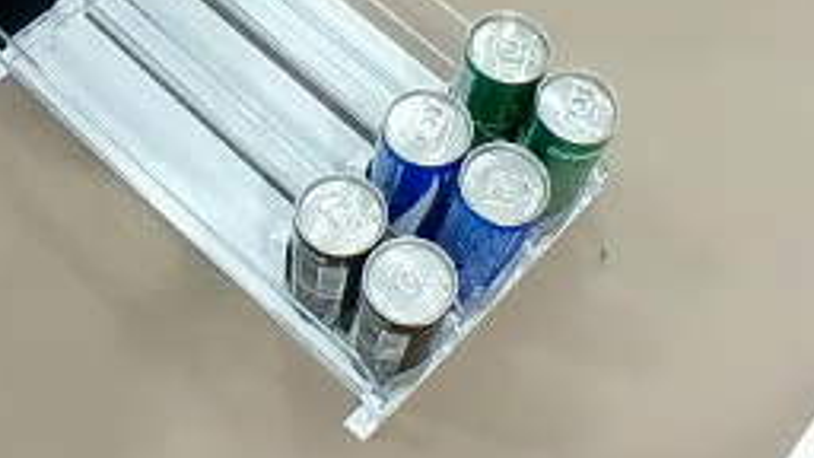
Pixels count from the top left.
Query: the depth at the green can near (570, 131), in m? No need to be exact.
Result: Estimated at 0.65 m.
Query: Tell me the width of the green can near (570, 131) in the real world. [m] No need to be exact.
Result: Looks like 0.04 m.
Query: Confirm or deny: the blue-and-white can near (500, 201) is wider than 0.086 m.
Result: No
Query: What is the depth value of the blue-and-white can near (500, 201), in m? No need to be exact.
Result: Around 0.62 m.
